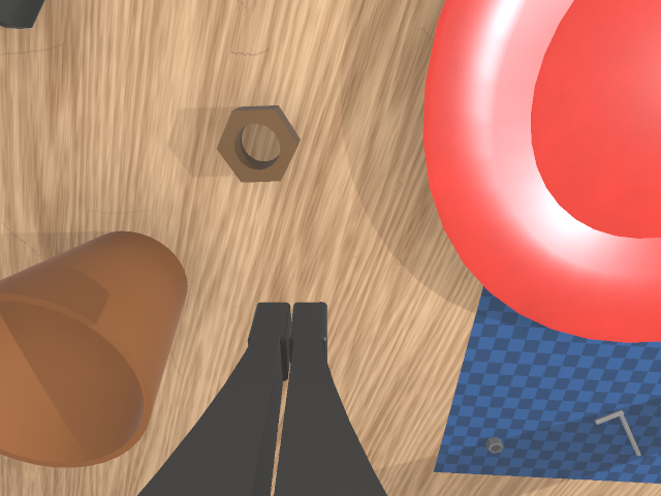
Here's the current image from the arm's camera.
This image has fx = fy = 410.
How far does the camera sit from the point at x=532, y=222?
0.208 meters
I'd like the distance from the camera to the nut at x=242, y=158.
0.191 meters
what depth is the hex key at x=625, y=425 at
0.277 meters
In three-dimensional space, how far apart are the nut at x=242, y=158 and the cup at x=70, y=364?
0.136 meters
